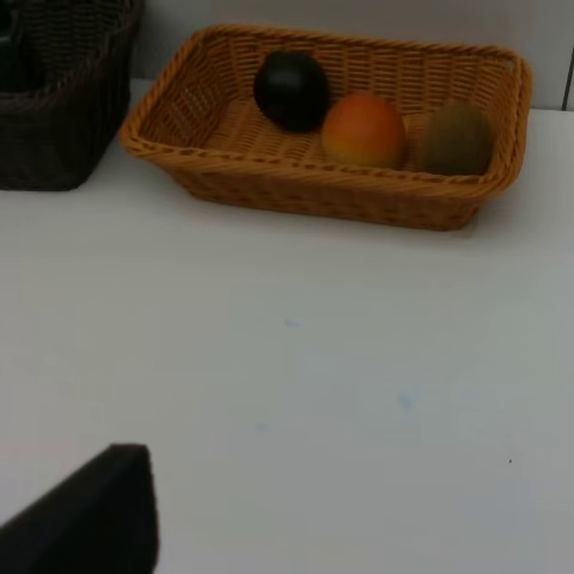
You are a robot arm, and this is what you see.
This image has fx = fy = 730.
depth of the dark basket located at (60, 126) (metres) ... 0.541
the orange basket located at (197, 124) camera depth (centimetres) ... 61.9
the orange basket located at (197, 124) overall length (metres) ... 0.295
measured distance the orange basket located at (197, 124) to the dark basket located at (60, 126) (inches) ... 4.5
